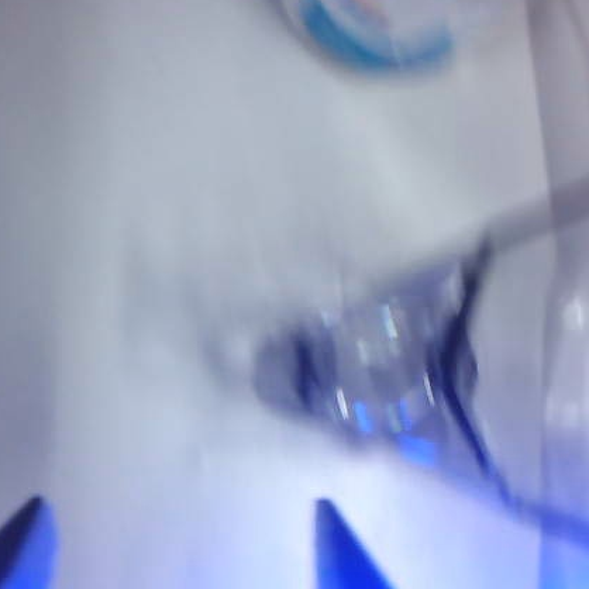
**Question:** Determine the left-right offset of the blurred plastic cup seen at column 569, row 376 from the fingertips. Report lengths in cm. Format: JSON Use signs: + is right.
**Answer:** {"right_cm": 13.6}

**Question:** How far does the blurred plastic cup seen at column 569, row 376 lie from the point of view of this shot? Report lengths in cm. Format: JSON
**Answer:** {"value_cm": 25.1}

